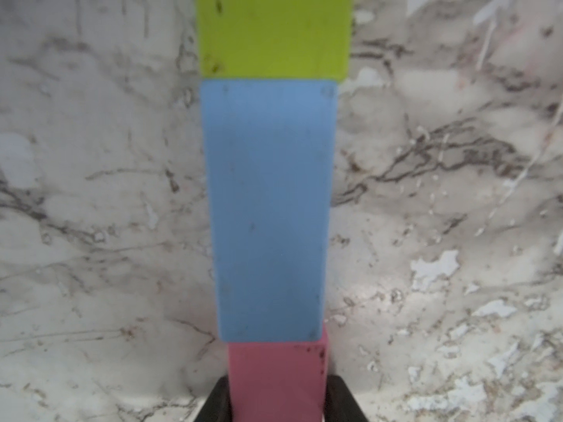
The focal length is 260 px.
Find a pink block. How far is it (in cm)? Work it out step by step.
Location: (277, 372)
Opposite edges: (231, 399), (323, 399)
Span in pixels = 323 - 231 = 92 px
True span ≈ 2.7 cm
Depth = focal length * true span / span in pixels = 260 * 2.7 / 92 = 7.6 cm
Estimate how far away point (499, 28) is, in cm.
6.4
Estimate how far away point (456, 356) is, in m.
0.097
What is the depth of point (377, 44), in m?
0.064
